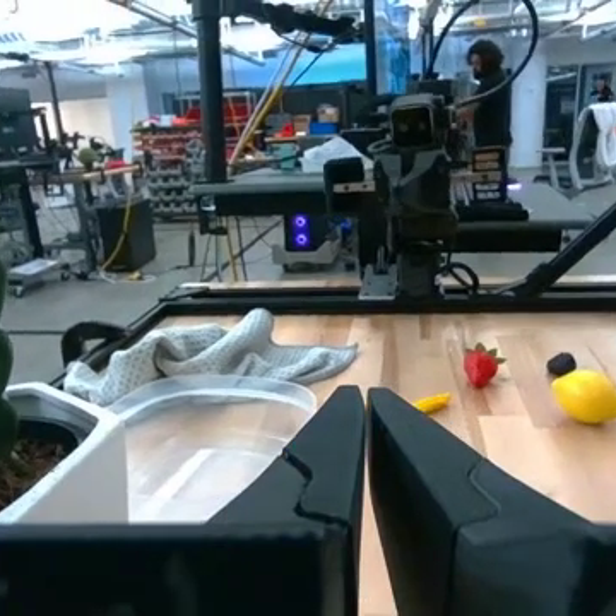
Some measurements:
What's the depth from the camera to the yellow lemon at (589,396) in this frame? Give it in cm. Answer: 48.1
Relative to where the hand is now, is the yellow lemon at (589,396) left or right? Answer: right
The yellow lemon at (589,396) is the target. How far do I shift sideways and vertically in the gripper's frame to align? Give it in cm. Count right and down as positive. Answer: (22.8, 17.6)
